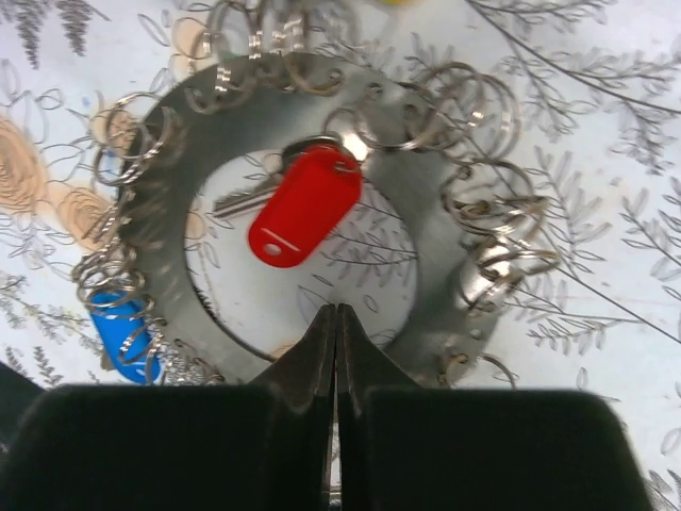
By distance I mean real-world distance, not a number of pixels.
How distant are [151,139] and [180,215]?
0.027m

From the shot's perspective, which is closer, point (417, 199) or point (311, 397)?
point (311, 397)

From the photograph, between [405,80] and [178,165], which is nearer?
[405,80]

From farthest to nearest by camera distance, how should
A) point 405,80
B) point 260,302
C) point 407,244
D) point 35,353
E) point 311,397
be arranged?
point 35,353 → point 260,302 → point 407,244 → point 405,80 → point 311,397

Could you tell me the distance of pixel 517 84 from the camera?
4.27 inches

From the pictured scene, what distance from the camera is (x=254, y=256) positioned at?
0.491 ft

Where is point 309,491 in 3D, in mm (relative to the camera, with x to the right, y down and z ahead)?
(-5, 34, 61)

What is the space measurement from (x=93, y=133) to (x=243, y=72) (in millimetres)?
62

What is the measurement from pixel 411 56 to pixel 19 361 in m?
0.233

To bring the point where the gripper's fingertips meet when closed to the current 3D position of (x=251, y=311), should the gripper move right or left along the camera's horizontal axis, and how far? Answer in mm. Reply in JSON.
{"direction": "left", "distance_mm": 33}

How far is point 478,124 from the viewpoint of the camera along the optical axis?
115 mm

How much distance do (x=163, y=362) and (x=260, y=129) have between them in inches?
4.55

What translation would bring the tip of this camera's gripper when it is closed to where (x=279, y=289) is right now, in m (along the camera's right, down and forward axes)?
(-0.021, -0.009, 0.005)

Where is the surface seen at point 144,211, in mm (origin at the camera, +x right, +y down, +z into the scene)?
(-72, -18, 152)

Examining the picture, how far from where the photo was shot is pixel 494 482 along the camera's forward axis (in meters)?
0.029

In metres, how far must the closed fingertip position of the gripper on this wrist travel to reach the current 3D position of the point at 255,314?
0.034

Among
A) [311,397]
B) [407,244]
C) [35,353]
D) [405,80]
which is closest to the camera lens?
[311,397]

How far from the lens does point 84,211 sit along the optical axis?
15.9cm

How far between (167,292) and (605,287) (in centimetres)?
15.5

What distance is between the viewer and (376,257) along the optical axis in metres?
0.139

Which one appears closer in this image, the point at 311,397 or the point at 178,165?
the point at 311,397

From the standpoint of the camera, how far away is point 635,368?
0.444ft

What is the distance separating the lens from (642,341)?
0.131 m

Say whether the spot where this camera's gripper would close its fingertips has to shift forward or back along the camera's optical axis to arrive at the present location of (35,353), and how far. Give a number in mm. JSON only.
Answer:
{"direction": "forward", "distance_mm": 56}

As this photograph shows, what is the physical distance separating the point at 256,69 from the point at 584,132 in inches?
3.63

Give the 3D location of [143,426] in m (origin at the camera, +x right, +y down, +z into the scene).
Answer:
(-0.015, 0.013, 0.032)

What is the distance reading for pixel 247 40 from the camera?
0.119 m
